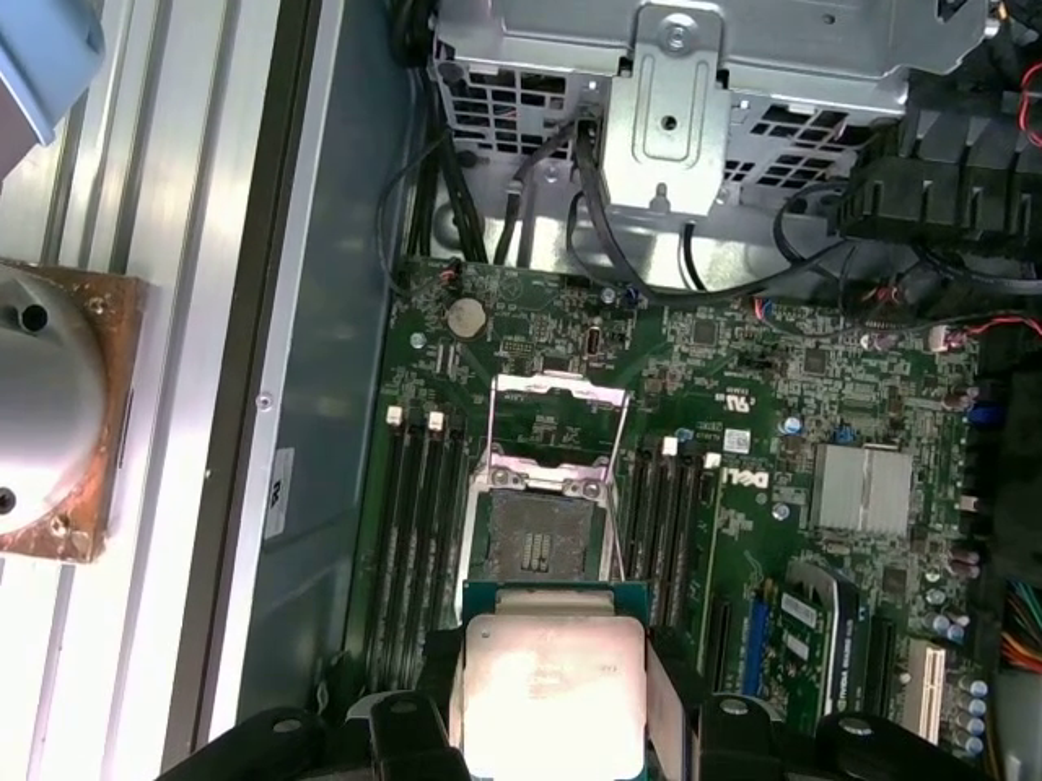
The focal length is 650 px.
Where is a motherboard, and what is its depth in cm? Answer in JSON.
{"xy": [573, 430], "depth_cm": 33.0}
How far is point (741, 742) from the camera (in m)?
0.098
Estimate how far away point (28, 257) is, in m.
0.361
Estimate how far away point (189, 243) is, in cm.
36.3
